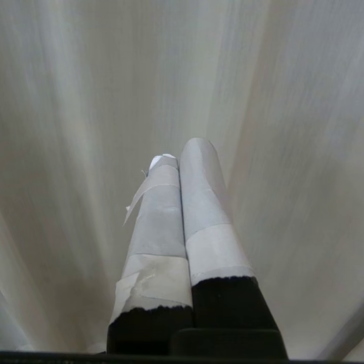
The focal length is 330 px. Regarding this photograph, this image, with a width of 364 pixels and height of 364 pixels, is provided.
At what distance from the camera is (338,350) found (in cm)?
49.2

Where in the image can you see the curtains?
(3, 151)

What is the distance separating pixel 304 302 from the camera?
48.1cm

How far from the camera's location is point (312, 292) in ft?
1.52

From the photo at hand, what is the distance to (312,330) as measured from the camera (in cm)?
51.1

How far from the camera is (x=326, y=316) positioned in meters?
0.48
